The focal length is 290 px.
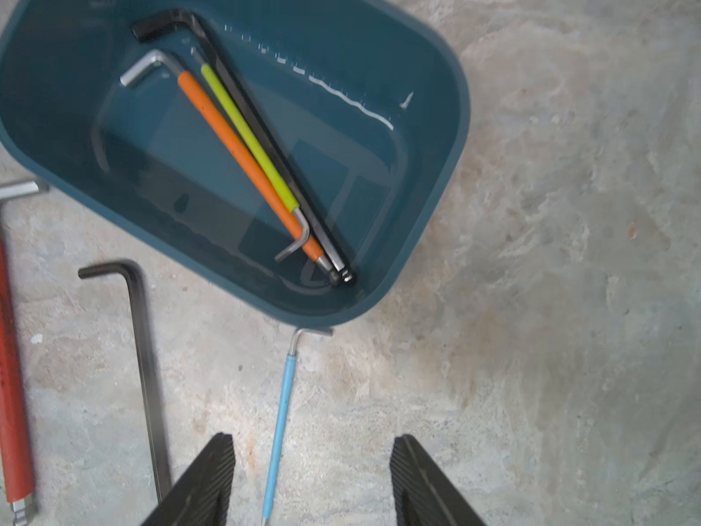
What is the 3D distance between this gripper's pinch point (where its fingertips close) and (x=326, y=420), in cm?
13.1

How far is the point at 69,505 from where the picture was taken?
0.614 feet

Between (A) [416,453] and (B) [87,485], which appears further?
(B) [87,485]

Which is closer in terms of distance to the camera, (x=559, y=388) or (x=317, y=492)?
(x=317, y=492)

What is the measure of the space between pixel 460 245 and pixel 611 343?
126 mm

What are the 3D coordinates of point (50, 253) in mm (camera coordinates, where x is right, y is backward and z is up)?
(-233, -200, 8)

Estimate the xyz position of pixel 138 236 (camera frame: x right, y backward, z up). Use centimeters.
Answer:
(-11.3, -14.4, 1.3)

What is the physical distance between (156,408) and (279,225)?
15.5 cm

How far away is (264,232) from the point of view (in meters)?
0.213

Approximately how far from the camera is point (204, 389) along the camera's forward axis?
0.204 meters

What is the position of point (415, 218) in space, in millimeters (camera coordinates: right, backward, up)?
(33, -164, 22)

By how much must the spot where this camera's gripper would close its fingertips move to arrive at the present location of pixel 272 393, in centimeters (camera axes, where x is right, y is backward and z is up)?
(-4.6, -11.7, -3.6)

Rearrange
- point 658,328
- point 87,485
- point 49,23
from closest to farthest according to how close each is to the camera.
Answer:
point 49,23, point 87,485, point 658,328

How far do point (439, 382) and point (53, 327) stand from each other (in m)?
0.294

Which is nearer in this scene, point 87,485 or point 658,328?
point 87,485

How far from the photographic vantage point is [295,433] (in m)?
0.209

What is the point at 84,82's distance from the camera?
0.622 ft

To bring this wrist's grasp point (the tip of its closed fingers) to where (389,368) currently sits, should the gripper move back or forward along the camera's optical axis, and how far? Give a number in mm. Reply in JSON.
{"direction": "forward", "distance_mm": 127}

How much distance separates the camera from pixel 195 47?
0.710 feet

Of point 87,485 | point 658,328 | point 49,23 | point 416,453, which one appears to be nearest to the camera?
point 416,453

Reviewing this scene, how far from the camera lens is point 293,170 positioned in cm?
21.3

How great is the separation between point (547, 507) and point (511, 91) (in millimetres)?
284

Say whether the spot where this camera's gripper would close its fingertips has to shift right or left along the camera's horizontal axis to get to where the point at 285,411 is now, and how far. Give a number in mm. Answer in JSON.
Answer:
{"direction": "left", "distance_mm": 36}

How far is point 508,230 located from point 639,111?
12.7 centimetres

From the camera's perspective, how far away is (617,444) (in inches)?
9.14

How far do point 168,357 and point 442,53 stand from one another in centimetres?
25.1

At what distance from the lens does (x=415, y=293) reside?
8.86 inches
